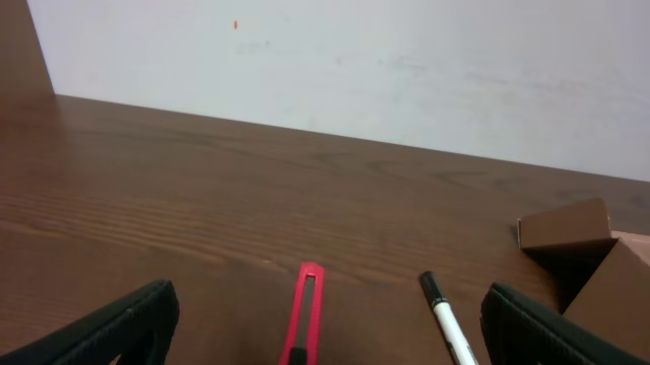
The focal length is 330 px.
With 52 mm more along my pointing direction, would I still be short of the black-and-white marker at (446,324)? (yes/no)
Yes.
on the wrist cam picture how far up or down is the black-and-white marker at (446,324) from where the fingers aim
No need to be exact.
Down by 158 mm.
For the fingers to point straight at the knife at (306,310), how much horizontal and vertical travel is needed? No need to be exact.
Left by 18 mm and down by 153 mm.
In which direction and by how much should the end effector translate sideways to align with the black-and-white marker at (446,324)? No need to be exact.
Right by 101 mm.
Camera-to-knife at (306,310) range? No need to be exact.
285 mm.
